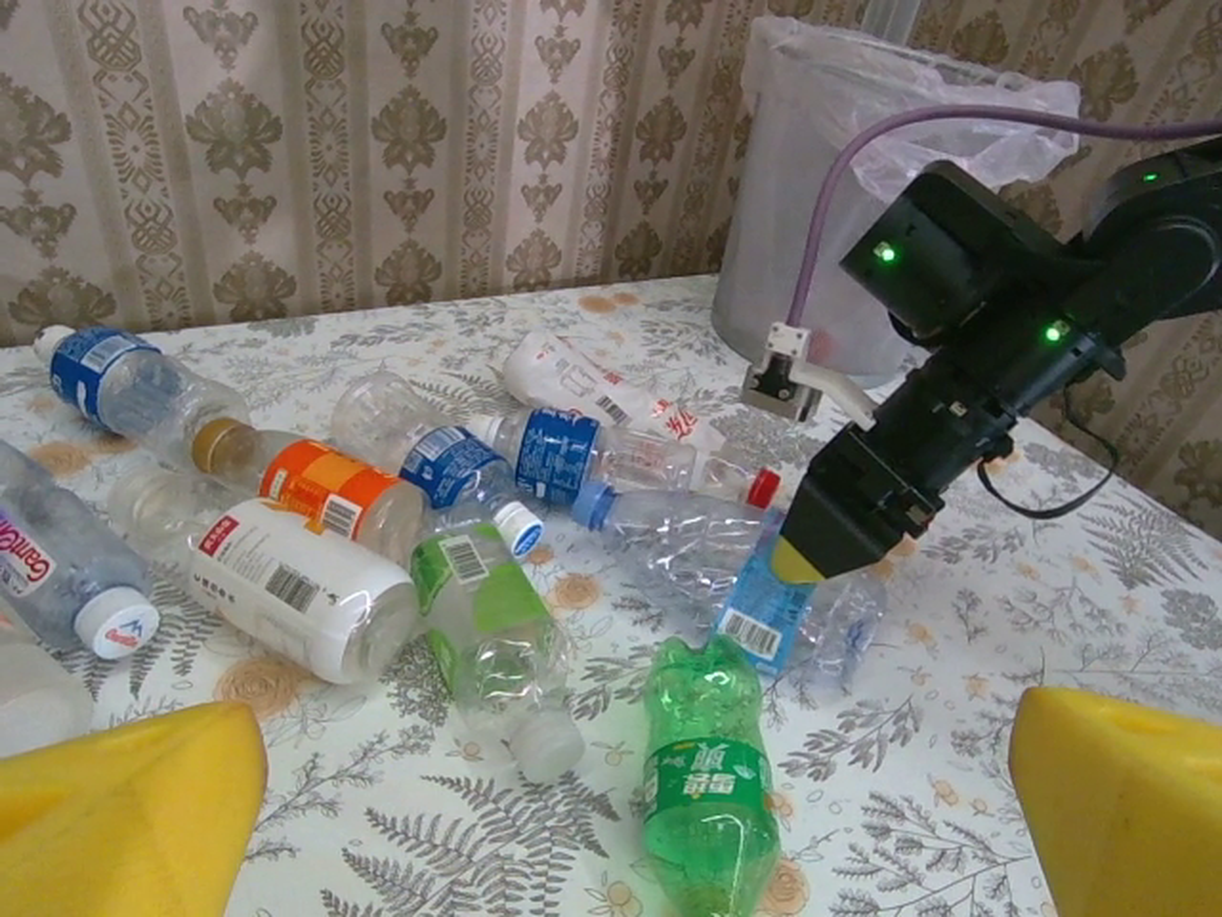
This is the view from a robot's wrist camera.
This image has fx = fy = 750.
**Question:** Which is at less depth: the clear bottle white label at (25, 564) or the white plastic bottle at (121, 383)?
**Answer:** clear bottle white label

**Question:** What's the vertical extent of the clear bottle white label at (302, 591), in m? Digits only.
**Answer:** 0.068

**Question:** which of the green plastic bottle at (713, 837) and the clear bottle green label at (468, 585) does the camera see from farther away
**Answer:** clear bottle green label

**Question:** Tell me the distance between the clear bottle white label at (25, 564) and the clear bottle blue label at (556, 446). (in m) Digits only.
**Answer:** 0.291

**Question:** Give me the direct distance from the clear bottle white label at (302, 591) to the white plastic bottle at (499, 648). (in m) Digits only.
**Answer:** 0.099

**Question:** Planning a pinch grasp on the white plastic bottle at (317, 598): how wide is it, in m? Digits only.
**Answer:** 0.061

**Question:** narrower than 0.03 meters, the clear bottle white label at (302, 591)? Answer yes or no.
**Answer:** No.

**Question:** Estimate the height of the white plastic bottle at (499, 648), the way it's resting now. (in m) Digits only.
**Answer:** 0.059

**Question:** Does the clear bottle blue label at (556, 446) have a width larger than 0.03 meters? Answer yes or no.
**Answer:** Yes.

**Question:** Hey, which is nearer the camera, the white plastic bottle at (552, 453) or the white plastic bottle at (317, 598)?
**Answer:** white plastic bottle at (317, 598)

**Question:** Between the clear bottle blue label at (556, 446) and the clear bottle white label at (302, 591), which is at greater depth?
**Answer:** clear bottle blue label

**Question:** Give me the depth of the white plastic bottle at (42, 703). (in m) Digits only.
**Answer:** 0.318

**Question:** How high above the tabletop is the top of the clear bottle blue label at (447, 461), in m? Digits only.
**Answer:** 0.062

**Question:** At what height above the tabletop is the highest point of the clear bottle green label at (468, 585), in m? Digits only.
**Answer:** 0.059

